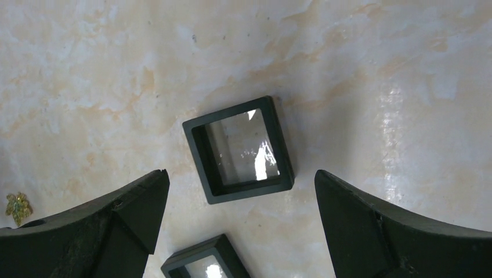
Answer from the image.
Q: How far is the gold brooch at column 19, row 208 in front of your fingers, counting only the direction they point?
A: 0.058 m
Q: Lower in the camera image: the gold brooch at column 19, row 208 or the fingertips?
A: the gold brooch at column 19, row 208
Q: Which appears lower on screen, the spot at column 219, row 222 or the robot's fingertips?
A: the spot at column 219, row 222
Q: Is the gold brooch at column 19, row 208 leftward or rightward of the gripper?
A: left
